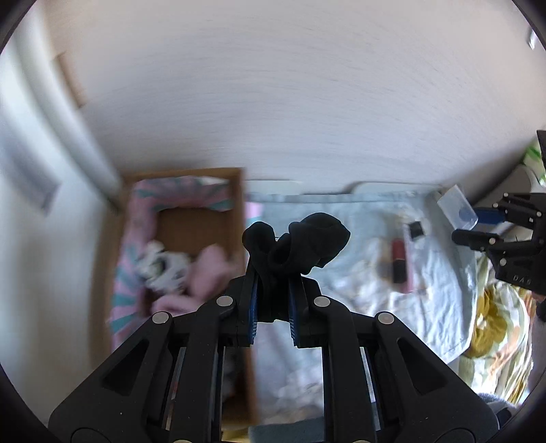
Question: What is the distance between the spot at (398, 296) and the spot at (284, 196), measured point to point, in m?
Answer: About 0.277m.

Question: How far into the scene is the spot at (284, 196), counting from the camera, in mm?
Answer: I'd say 375mm.

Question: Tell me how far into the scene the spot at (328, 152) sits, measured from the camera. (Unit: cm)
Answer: About 29.8cm.

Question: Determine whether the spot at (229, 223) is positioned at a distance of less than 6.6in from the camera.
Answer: no

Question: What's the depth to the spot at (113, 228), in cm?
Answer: Roughly 30.3cm from the viewpoint.

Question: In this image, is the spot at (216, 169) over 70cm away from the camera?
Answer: no

